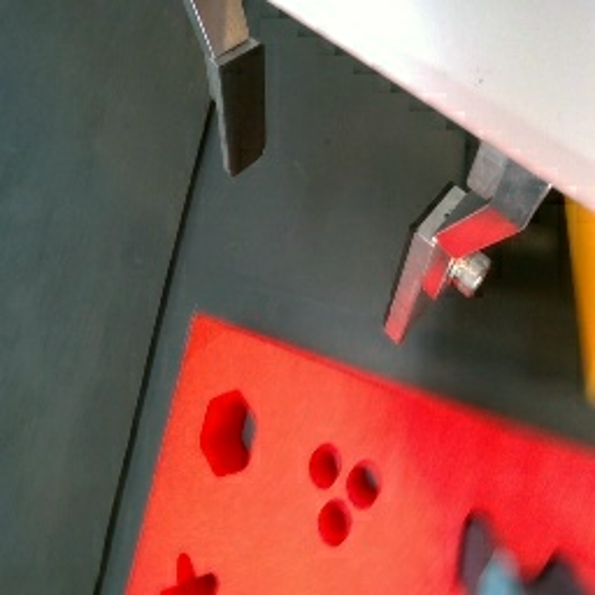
(1) Please report the distance between the lens and the surface at (528, 491). Round it. Reply in plain English.
Solution: 0.15 m from the camera.
(2) Give me the range from the camera to the surface at (273, 110). Round it. Reply in plain English.
Solution: Depth: 0.29 m.
(3) hey which is further back, the surface at (317, 175) or the surface at (407, 263)
Reply in plain English.
Solution: the surface at (317, 175)
(4) What is the direct line distance between the surface at (317, 175) and the surface at (173, 131)? Round it. Reply in plain English.
Solution: It comes to 0.12 m.
(5) Is the surface at (517, 391) located more distant from the camera compared to the surface at (75, 161)?
Solution: no
(6) What's the camera depth reading for the surface at (173, 131)? Round it. Reply in plain English.
Solution: That's 0.29 m.
(7) Distance of the surface at (517, 391) relative to the surface at (75, 161)? Round it. Reply in plain English.
Solution: Close to 0.31 m.
(8) How far apart are the surface at (528, 491) and the surface at (273, 110) in real space, point to point? Round it. Reply in plain English.
Solution: I'd say 0.25 m.
